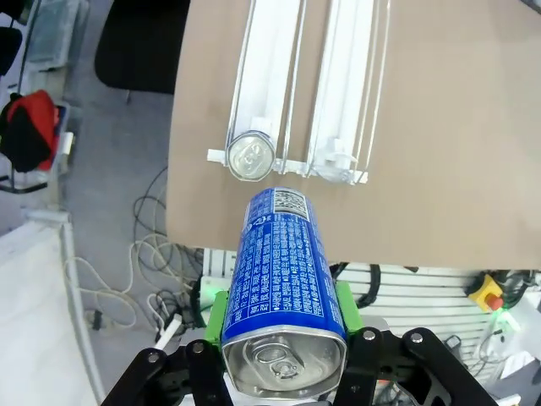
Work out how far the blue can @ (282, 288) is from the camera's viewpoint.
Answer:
11.8 centimetres.
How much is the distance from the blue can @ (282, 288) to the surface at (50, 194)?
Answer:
174.8 centimetres.
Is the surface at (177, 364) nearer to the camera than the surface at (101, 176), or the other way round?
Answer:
The surface at (177, 364).
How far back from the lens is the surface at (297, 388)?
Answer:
11.6 centimetres.
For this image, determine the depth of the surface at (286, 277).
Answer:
12.4 centimetres.
